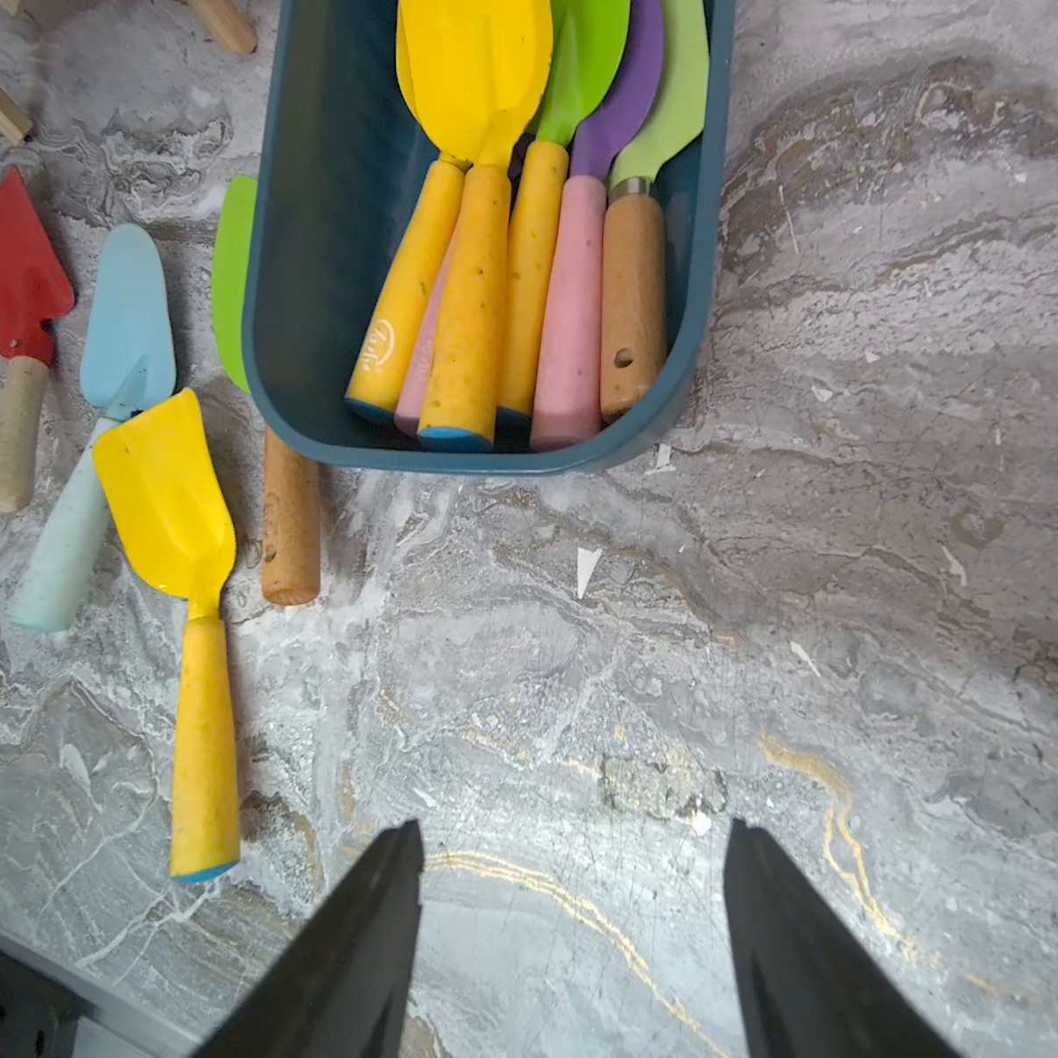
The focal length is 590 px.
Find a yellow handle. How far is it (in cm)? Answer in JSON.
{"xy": [203, 773], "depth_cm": 25.3}
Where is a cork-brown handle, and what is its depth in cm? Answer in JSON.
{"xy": [632, 273], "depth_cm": 20.1}
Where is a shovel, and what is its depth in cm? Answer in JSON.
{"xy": [150, 453], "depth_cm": 28.5}
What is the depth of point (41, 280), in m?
0.346
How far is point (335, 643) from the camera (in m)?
0.266
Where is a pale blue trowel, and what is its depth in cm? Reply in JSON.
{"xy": [127, 358], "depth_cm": 31.4}
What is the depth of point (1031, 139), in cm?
19.6
